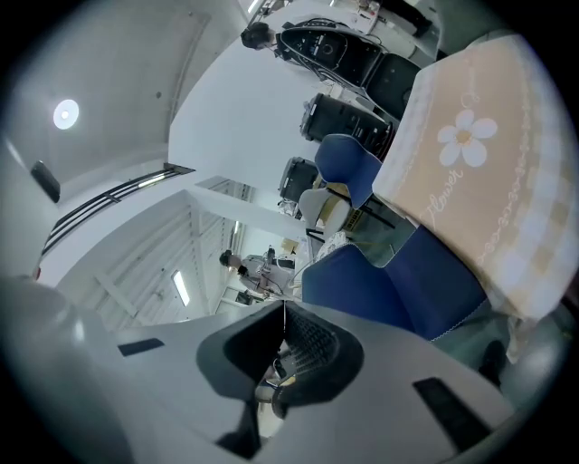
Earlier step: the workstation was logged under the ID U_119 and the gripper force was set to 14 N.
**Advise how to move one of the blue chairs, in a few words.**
Grip its frame and lift gently

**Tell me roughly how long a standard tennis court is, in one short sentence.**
A standard tennis court is about 23.8 metres long.

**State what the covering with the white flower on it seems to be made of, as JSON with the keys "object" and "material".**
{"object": "covering with white flower", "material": "fabric"}

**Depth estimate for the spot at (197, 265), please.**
Estimated at 10.1 ft.

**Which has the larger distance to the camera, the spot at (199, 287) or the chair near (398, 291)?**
The spot at (199, 287) sits farther back.

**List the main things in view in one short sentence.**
There are blue chairs, a table with a cloth, black cases, people and a ceiling light.

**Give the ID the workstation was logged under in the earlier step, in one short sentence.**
The workstation was logged under the ID U_119.

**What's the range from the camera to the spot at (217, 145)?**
The camera is 6.8 ft from the spot at (217, 145).

